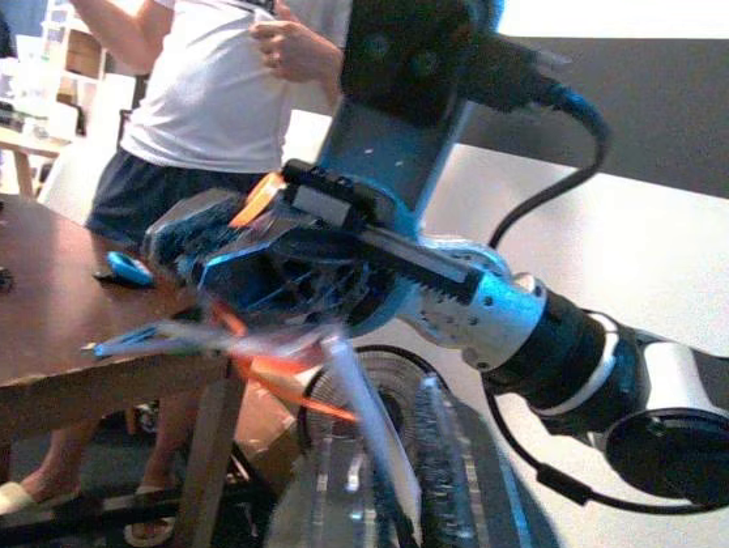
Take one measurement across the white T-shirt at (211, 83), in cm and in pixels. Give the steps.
Actual size ≈ 25.4 cm
Edge pixels: (150, 78), (288, 91)
Apparent size = √((288 - 150)² + (91 - 78)²) = 139 px
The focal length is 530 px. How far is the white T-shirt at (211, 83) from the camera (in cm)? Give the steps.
Distance = focal length × actual size / apparent size = 530 × 25.4 / 139 = 96.8 cm
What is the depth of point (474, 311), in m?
0.253
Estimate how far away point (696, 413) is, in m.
0.244
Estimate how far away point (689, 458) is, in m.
0.247
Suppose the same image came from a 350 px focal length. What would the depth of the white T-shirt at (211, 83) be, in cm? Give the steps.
Distance = focal length × actual size / apparent size = 350 × 25.4 / 139 = 64.0 cm
